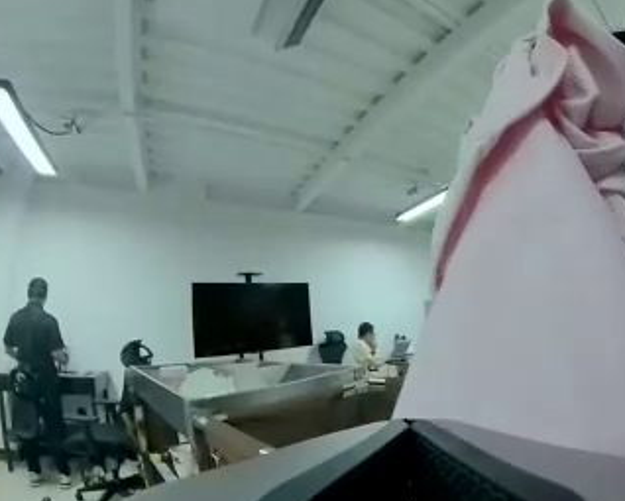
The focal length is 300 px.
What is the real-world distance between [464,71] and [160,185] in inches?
130.25

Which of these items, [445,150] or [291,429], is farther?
[445,150]

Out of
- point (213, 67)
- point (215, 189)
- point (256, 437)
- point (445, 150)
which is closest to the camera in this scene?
point (256, 437)

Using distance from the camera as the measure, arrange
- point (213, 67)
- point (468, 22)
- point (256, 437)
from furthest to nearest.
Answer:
point (213, 67)
point (468, 22)
point (256, 437)

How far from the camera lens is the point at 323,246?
4.05 metres

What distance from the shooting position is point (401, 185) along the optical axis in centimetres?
366.0

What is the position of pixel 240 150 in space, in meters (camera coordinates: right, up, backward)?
(-0.737, 0.988, -3.013)

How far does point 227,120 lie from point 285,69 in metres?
0.79

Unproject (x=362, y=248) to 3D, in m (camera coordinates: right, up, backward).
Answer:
(0.710, 0.032, -4.264)

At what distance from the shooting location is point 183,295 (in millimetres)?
3306

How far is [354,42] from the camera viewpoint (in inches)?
68.11

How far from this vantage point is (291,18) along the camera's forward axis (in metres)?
1.29

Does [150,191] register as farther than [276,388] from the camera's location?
Yes

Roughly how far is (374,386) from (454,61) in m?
1.87

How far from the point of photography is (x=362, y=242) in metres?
4.29

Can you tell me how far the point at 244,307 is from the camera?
3.06m

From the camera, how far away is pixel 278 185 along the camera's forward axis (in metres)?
3.76

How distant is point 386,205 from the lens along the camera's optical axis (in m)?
4.30

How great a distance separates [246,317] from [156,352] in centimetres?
106.6

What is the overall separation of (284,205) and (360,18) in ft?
8.66

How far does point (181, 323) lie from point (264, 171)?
1.87 m

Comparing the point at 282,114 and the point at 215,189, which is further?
the point at 215,189

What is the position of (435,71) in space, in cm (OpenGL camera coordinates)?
(71.4, 117.6, -164.0)
